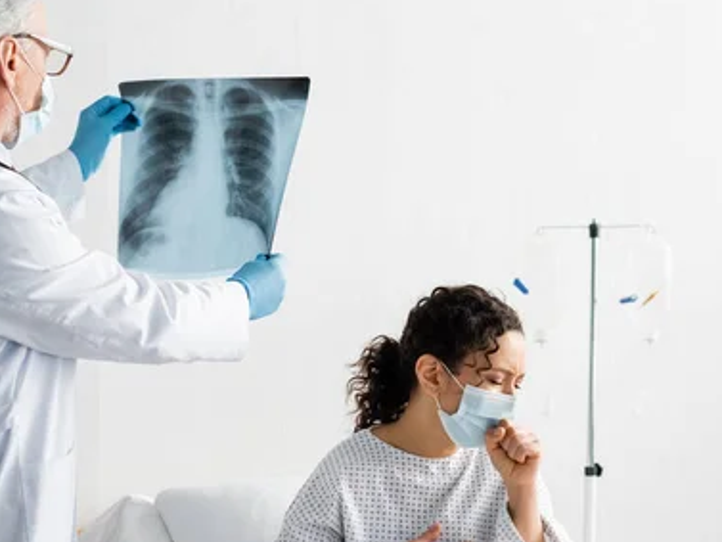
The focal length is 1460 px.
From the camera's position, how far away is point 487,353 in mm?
2126

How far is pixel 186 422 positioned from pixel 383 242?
544 mm

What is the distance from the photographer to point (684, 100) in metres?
3.15

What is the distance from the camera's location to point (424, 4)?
3.03m

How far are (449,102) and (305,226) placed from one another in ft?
1.31

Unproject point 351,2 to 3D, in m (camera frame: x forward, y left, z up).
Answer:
(3.00, 0.02, 0.54)

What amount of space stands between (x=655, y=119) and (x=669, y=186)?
5.7 inches

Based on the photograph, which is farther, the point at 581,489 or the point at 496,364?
the point at 581,489

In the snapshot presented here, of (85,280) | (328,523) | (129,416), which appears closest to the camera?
(85,280)

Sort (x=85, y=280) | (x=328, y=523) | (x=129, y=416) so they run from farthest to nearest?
(x=129, y=416)
(x=328, y=523)
(x=85, y=280)

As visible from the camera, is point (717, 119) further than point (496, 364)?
Yes

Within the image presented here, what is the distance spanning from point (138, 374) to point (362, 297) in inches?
18.9

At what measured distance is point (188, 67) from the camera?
9.59 ft

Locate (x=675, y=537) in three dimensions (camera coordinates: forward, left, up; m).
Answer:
(3.17, -0.68, -0.57)

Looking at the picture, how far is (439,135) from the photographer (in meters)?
3.04

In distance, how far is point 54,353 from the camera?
165 centimetres

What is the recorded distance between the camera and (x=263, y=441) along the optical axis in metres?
2.97

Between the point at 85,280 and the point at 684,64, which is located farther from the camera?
the point at 684,64

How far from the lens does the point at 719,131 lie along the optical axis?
125 inches

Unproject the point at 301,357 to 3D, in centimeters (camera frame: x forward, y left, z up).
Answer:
(297, 12, -18)

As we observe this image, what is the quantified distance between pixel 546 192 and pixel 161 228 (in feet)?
2.90

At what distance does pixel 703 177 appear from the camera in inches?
124

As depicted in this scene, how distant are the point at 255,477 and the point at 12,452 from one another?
1355 mm
